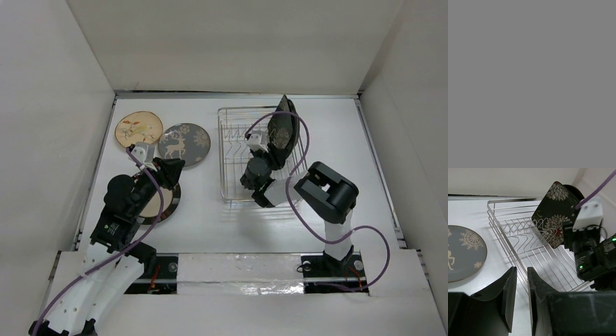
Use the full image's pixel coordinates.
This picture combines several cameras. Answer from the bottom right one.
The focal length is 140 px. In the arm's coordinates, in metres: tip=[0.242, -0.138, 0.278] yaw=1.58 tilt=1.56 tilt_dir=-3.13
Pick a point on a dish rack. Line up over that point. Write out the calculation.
Dish rack: pixel (519, 238)
Where the gripper would land: (492, 322)
Error right in the image ≈ 0.060 m
Error up in the image ≈ 0.320 m
Image right, in the arm's axes = (cos(yaw), sin(yaw)) = (cos(1.58), sin(1.58)) = (-0.009, 1.000)
Image up, in the arm's axes = (-sin(yaw), cos(yaw)) = (-1.000, -0.009)
Move = error right × image right + error up × image up = 0.060 × (-0.009, 1.000) + 0.320 × (-1.000, -0.009) = (-0.321, 0.057) m
Goal = tip + move = (0.242, -0.138) + (-0.321, 0.057) = (-0.079, -0.081) m
Length of the move = √((-0.321)² + 0.057²) = 0.326 m
Lined up before the move (within 0.02 m)? 0.326 ≥ 0.02, so no
